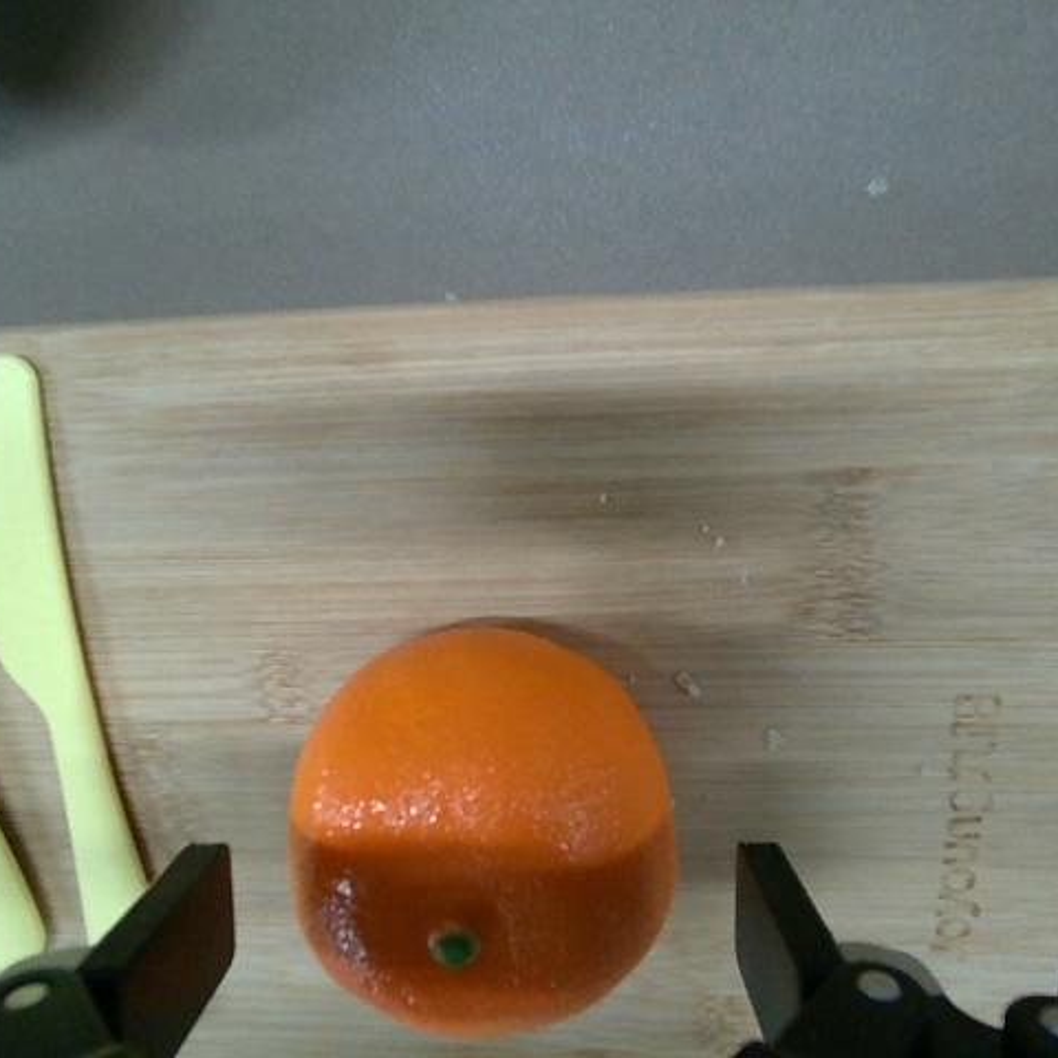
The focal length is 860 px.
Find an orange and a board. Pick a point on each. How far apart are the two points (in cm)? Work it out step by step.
Orange: at (481, 832), depth ≈ 14.2 cm
Board: at (825, 516), depth ≈ 17.4 cm
Difference across the image ≈ 8.6 cm
Depth difference = 17.4 − 14.2 = 3.2 cm
Total distance = √(difference across the image² + depth difference²) = √(8.6² + 3.2²) = 9.2 cm
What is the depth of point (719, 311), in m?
0.166
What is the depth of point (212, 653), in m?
0.193
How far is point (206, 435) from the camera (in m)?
0.180
